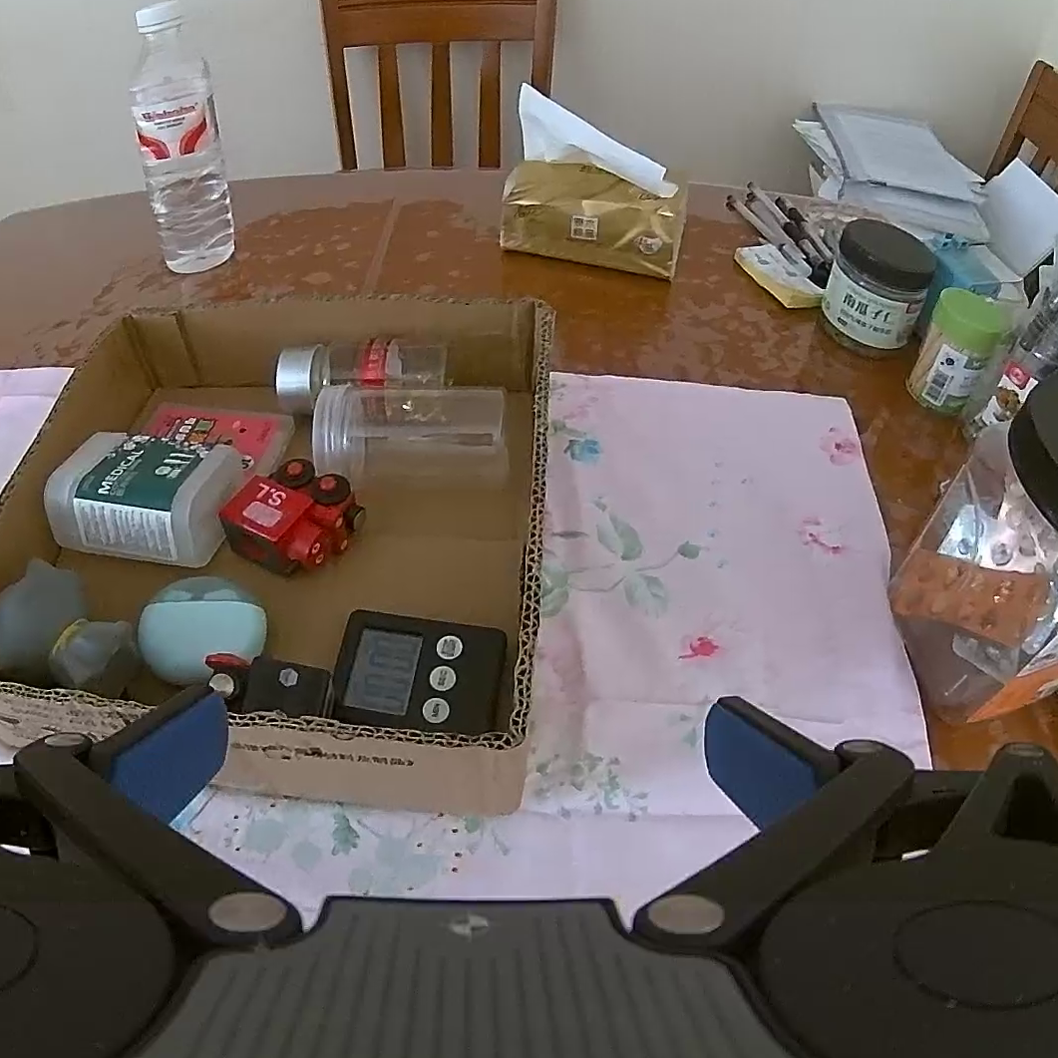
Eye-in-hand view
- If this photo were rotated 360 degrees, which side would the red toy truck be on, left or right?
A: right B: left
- B: left
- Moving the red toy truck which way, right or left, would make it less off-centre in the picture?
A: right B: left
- A: right
